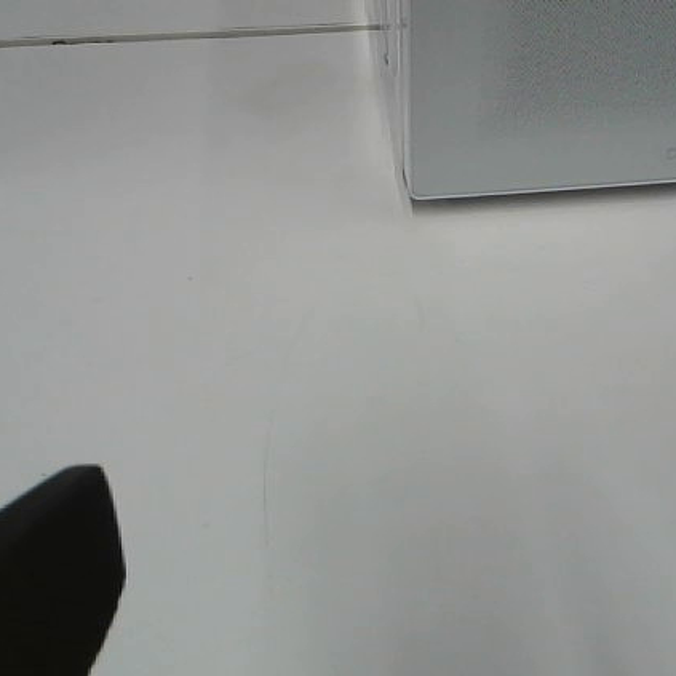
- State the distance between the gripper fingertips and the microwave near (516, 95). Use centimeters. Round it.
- Roughly 39 centimeters
